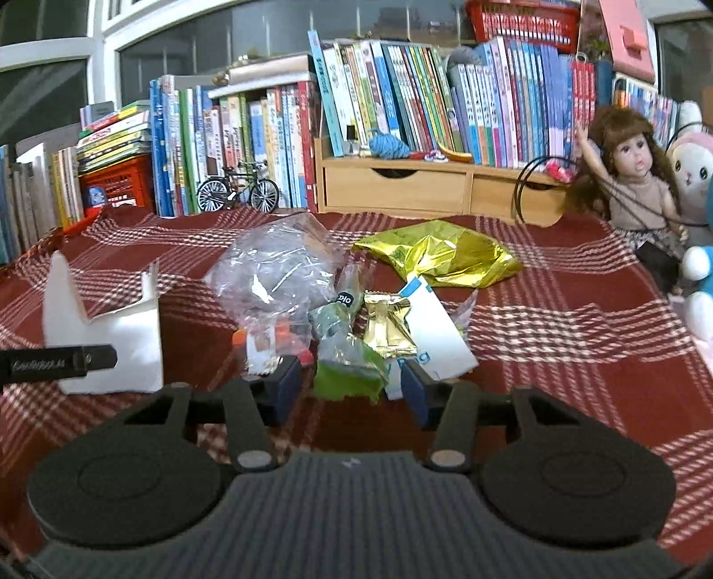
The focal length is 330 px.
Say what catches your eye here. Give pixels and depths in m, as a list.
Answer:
- plaid table (557, 312): 0.265 m

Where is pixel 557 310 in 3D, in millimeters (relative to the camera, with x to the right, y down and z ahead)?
(191, 24, 269)

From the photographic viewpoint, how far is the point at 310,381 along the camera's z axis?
212 mm

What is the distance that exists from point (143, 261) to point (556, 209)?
63.3 centimetres

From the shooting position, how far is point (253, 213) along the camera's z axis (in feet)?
1.740

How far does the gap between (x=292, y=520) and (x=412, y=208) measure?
526 millimetres

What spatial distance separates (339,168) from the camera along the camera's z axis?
529 millimetres

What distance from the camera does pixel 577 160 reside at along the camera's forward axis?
425 millimetres

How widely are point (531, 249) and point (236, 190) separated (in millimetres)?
512

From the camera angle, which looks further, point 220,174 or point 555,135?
point 220,174

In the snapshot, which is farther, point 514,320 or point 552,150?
point 552,150

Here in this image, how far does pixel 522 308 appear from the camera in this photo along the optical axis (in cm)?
27.1

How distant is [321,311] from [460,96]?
45.1 centimetres

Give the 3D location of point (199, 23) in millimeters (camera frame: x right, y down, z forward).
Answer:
(-429, -733, 638)

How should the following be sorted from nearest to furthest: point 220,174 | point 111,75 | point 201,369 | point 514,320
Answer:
1. point 201,369
2. point 514,320
3. point 220,174
4. point 111,75

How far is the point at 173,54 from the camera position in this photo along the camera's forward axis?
27.61 inches

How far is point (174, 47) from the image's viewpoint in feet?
2.252

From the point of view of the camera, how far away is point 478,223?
44.5 cm
